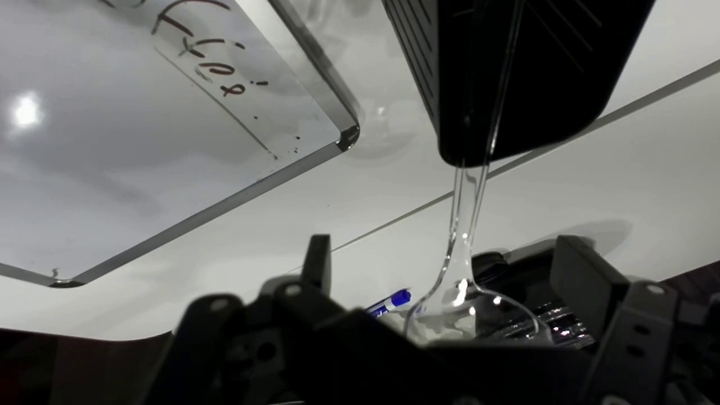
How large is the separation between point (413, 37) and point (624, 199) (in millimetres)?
500

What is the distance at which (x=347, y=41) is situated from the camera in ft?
0.733

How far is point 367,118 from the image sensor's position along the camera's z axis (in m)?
0.280

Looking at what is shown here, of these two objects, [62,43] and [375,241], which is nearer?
[62,43]

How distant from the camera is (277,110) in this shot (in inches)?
9.58

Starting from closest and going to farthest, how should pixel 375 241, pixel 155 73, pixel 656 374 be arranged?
pixel 656 374 < pixel 155 73 < pixel 375 241

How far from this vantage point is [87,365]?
1576 millimetres

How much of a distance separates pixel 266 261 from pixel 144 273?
10.8 cm

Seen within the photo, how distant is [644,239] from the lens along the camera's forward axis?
71.0 cm

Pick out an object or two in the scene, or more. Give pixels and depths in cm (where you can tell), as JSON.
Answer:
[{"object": "ladle", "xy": [468, 214]}, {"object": "rack", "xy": [545, 78], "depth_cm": 15.9}]

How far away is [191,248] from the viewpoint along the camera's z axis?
1.160ft

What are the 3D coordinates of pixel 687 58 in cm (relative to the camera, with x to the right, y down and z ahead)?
(25.0, -11.2, 31.9)

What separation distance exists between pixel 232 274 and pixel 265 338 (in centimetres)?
32.3

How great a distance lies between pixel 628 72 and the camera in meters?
0.315

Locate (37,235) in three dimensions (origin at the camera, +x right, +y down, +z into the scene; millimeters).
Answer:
(-222, 22, 282)

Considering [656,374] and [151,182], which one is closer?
[656,374]

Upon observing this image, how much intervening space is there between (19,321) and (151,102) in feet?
1.009

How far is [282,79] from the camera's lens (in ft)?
0.743
